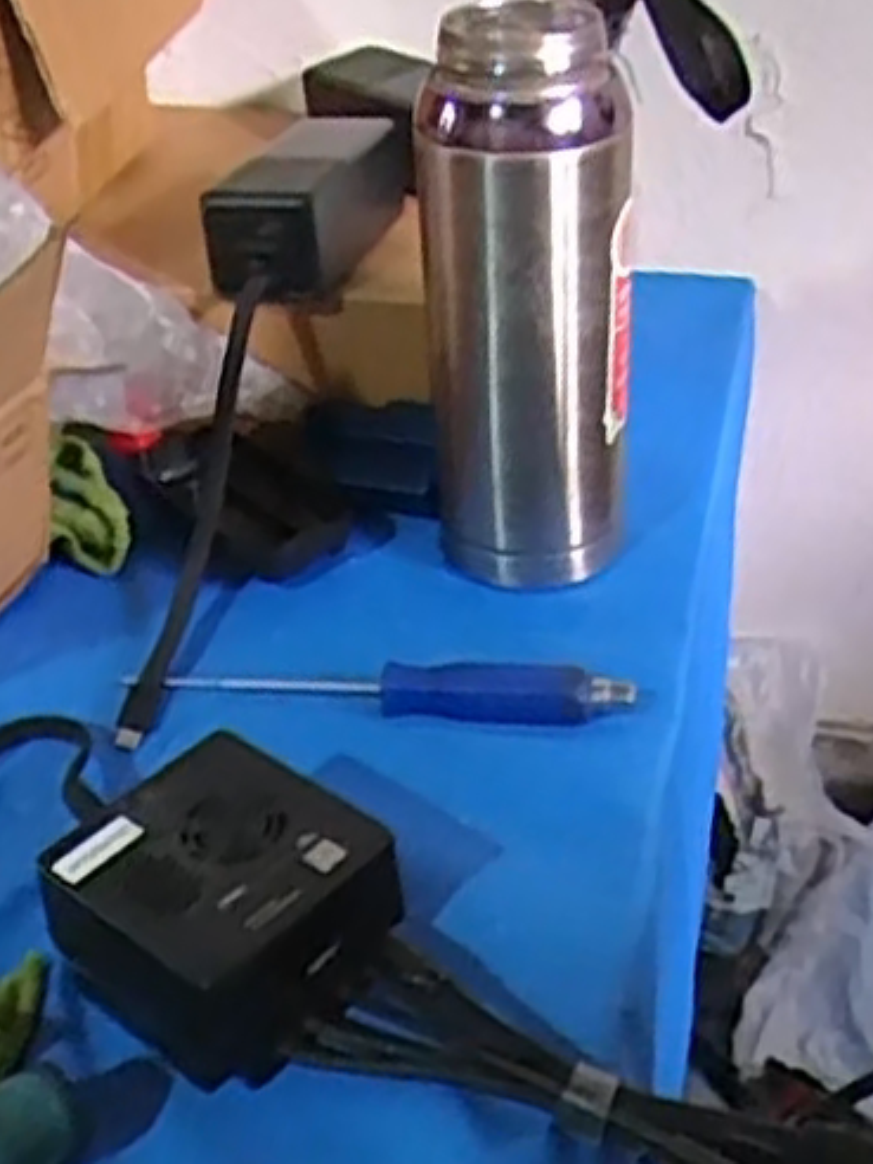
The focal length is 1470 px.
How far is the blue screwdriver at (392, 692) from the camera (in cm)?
53.5
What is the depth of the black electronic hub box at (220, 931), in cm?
42.7
